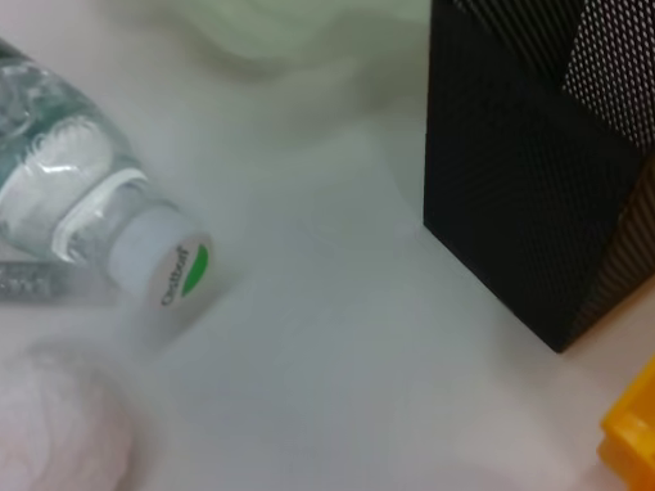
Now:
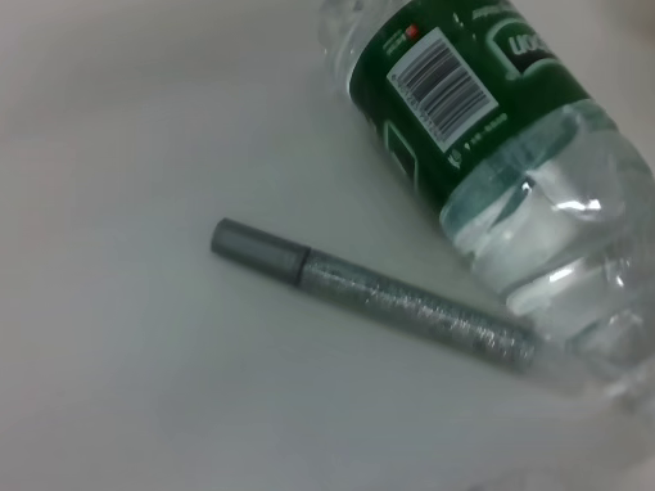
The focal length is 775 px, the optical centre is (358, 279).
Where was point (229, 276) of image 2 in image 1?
out of view
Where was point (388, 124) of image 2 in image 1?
out of view
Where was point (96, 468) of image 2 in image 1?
out of view
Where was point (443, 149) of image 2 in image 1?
out of view
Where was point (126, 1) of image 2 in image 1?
out of view
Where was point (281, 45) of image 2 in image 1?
out of view
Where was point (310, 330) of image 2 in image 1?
out of view
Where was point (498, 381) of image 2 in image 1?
[35, 313]
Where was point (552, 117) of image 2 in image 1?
out of view
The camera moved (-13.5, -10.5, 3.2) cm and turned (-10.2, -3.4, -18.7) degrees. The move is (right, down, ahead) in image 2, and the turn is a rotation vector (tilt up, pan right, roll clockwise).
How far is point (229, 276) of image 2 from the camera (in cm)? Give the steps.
Match in image 1: out of view, so can't triangulate
Depth ~ 26.0 cm
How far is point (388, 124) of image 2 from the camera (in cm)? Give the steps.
Match in image 1: out of view, so can't triangulate
Depth ~ 23.9 cm
